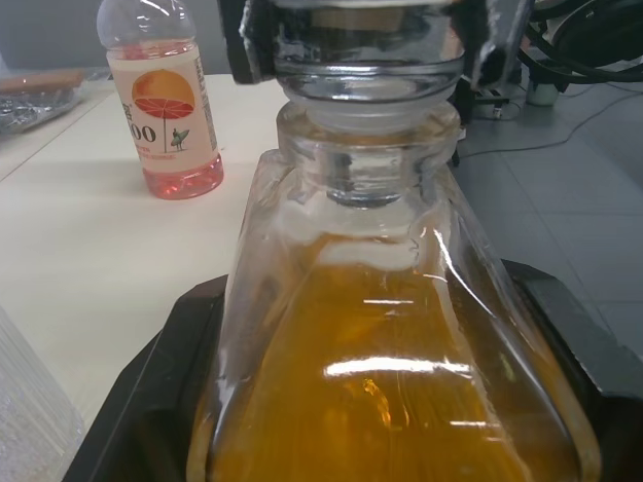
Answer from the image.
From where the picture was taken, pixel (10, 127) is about 0.420m away.
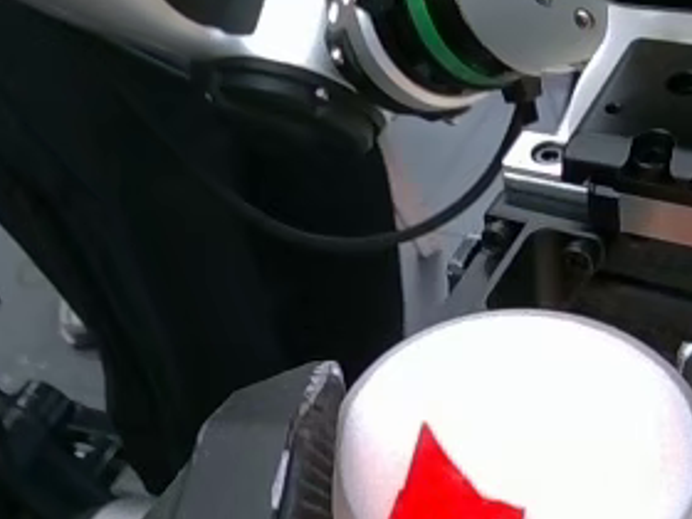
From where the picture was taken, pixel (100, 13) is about 0.311m away.
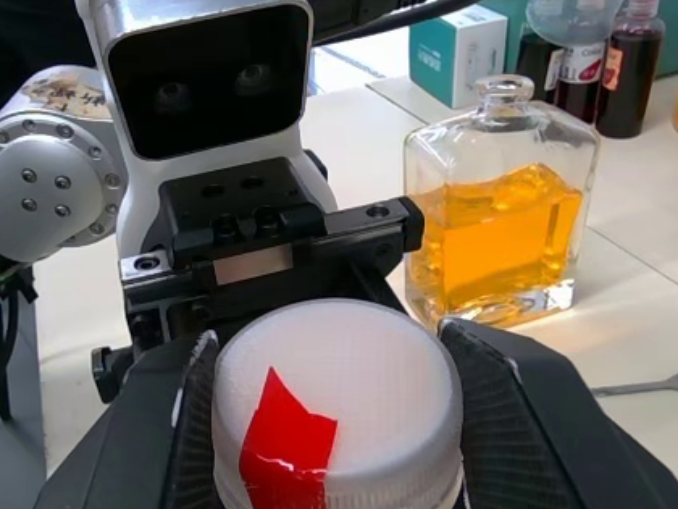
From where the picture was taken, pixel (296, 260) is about 0.144m away.
